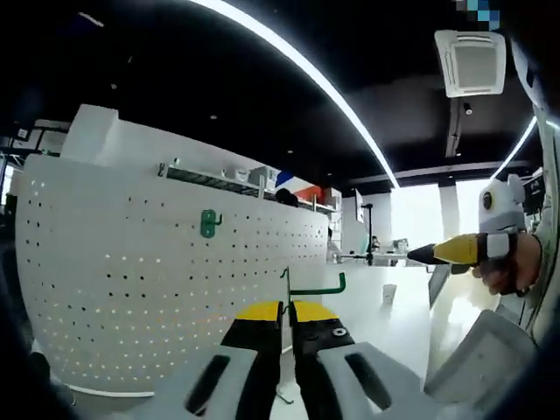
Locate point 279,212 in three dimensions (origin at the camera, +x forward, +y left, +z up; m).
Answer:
(0.390, 0.008, 0.005)

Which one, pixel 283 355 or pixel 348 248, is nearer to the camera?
pixel 283 355

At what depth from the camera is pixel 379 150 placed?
9.550 ft

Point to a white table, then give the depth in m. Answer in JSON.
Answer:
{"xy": [385, 324], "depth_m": 0.485}

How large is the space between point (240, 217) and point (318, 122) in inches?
116.22

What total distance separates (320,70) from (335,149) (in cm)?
228.8

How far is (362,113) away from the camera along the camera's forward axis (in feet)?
7.98

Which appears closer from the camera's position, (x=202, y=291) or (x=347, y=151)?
(x=202, y=291)

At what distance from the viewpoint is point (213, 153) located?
289.4cm

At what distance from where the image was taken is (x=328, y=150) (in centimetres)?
362.8

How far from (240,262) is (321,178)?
15.809 ft

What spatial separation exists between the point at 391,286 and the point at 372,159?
3850 millimetres

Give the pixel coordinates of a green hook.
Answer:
[316,291]

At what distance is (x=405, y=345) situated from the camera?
0.33 meters

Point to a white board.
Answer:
(131, 289)

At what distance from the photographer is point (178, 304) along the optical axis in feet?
0.72

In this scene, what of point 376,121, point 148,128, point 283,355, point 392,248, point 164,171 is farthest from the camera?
point 392,248

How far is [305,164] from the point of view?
4.15 m

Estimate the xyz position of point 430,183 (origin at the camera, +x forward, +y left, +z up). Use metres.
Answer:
(4.213, -4.397, 0.934)

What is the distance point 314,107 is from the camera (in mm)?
2385
